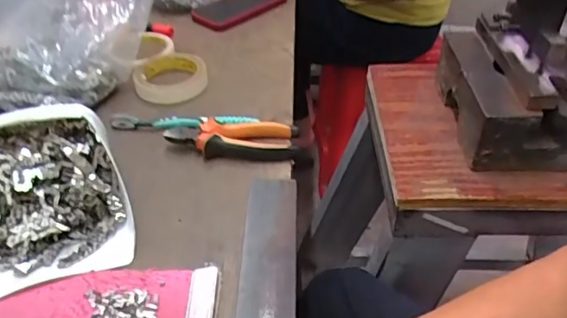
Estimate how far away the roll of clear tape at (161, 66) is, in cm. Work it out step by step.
Edge pixels: (135, 92), (206, 67)
Real span parallel to the image plane ~ 10.5 cm
Apparent span = sqrt((206 - 135)**2 + (92 - 67)**2) = 75 px
Focal length ~ 500 px
Distance from the camera = focal length * real span / apparent span = 500 * 10.5 / 75 = 70.0 cm
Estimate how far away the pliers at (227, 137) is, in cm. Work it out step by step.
Edge pixels: (166, 140), (301, 147)
Real span parallel to the image plane ~ 15.5 cm
Apparent span = sqrt((301 - 166)**2 + (147 - 140)**2) = 135 px
Distance from the camera = focal length * real span / apparent span = 500 * 15.5 / 135 = 57.4 cm
